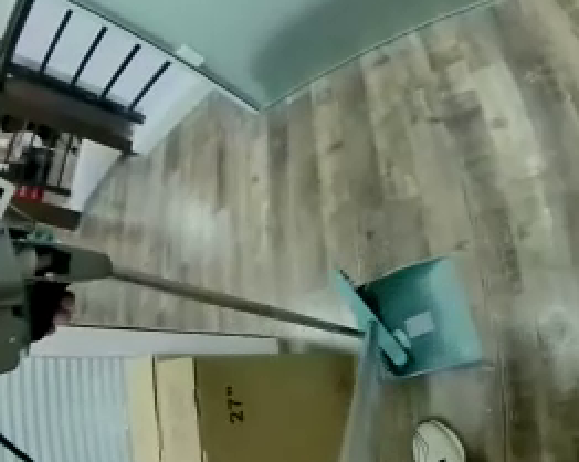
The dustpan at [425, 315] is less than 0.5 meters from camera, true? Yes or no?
no

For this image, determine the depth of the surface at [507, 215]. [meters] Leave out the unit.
0.615

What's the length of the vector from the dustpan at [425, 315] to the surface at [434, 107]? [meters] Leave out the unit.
0.528

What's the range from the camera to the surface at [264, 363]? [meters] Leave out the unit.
0.552

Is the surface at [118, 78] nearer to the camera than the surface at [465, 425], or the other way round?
surface at [465, 425]

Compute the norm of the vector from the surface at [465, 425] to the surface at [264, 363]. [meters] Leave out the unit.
0.431

